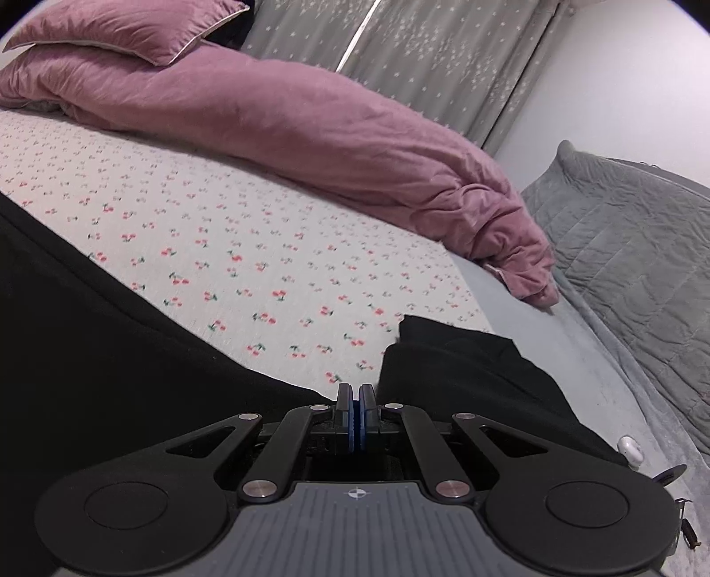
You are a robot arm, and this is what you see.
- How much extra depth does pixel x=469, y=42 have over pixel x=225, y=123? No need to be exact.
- 119 cm.
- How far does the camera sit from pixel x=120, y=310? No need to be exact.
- 17 cm.
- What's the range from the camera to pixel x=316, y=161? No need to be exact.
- 56 cm.
